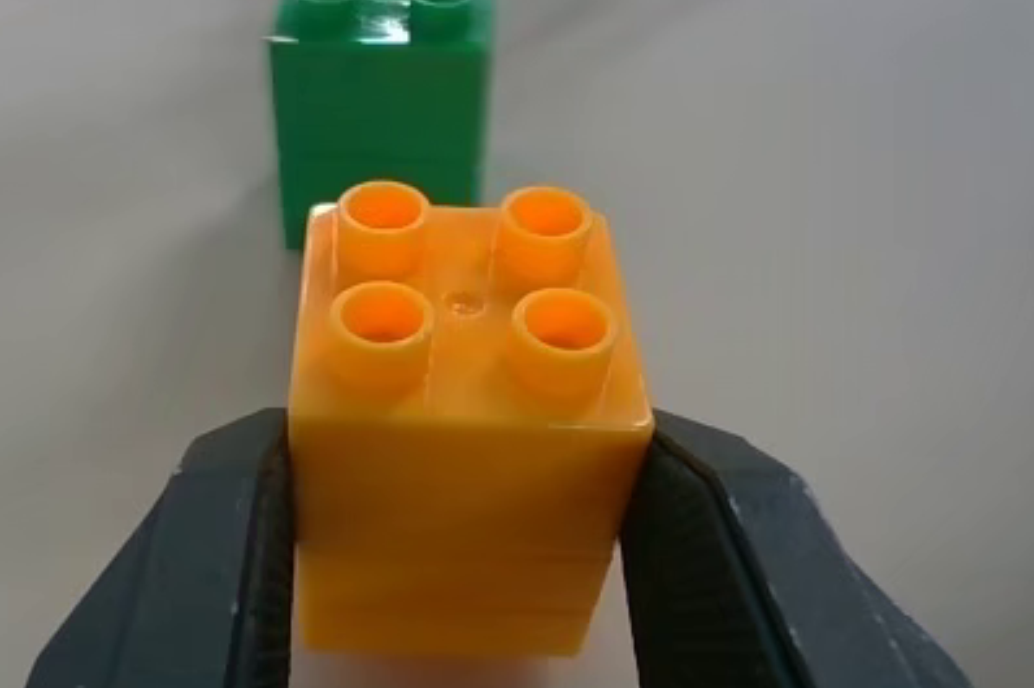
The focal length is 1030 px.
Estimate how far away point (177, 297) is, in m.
0.160
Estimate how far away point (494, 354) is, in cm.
9.3
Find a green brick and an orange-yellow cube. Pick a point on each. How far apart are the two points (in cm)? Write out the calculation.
Green brick: at (378, 48), depth ≈ 14.2 cm
Orange-yellow cube: at (471, 419), depth ≈ 8.8 cm
Offset across the image ≈ 5.0 cm
Depth offset = 14.2 − 8.8 = 5.4 cm
Distance = √(offset across the image² + depth offset²) = √(5.0² + 5.4²) = 7.4 cm
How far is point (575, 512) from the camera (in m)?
0.096
